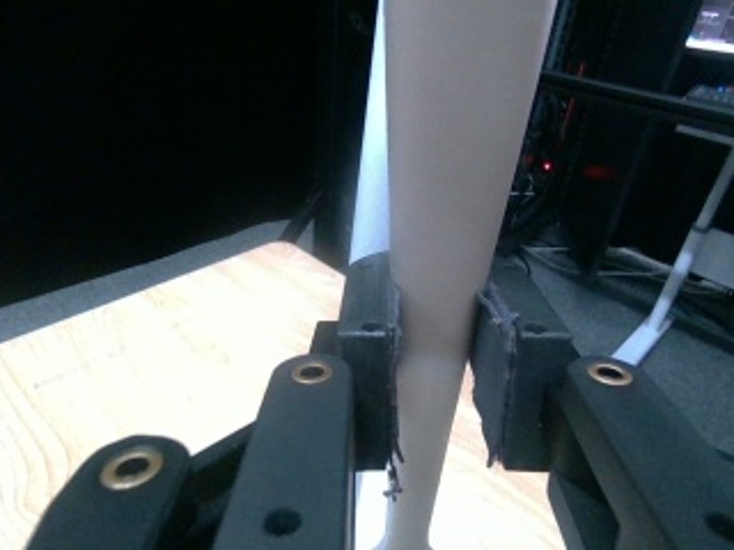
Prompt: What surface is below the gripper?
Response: It is a light wood-grain tabletop.

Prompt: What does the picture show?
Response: A black two-jaw gripper closes around a tall, pale, tapering object over a light wooden table, with dark equipment and a grey floor in the background.

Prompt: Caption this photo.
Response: Robot gripper around a pale, upright object

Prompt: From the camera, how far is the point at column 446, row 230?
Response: About 3.1 in.

